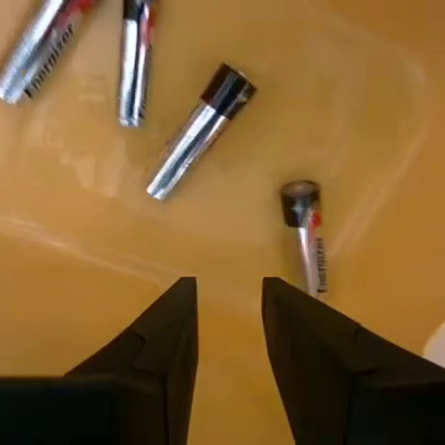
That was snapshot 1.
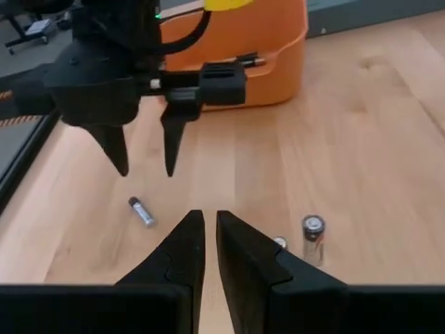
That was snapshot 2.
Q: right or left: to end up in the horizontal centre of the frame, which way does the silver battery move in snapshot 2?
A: right
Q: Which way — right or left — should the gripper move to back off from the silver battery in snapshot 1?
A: right
